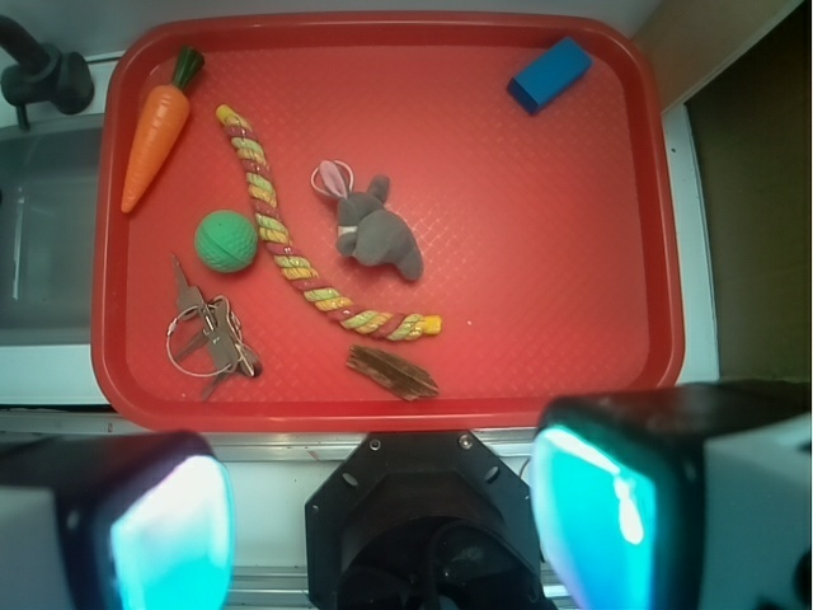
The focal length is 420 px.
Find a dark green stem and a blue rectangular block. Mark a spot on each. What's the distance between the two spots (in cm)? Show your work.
Dark green stem: pixel (188, 69), depth ≈ 29.6 cm
Blue rectangular block: pixel (549, 74), depth ≈ 30.3 cm
Difference across the image ≈ 26.8 cm
Depth difference = 30.3 - 29.6 = 0.7 cm
Distance = √(difference across the image² + depth difference²) = √(26.8² + 0.7²) = 26.8 cm
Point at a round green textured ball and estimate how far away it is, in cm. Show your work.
Pixel: (225, 242)
Edges: (194, 241), (257, 241)
Size in the image = 257 - 194 = 63 px
Physical size ≈ 3.9 cm
Depth = focal length · physical size / size in the image = 420 · 3.9 / 63 = 26.0 cm
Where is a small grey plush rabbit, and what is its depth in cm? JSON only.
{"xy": [370, 226], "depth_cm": 26.4}
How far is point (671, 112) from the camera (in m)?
0.317
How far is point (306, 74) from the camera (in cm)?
30.9
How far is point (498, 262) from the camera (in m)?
0.301
